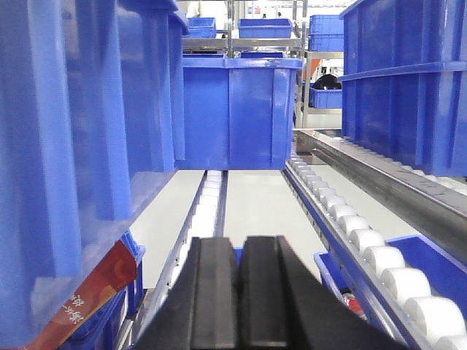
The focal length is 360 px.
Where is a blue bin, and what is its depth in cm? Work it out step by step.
Pixel: (238, 98)
Endpoints: (237, 168), (240, 58)
Size in pixels = √((240 − 237)² + (168 − 58)²) = 110 px
Physical size ≈ 17.5 cm
Depth = focal length × physical size / size in pixels = 360 × 17.5 / 110 = 57.3 cm
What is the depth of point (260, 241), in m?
0.105
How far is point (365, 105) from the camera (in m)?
0.794
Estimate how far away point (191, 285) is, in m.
0.086
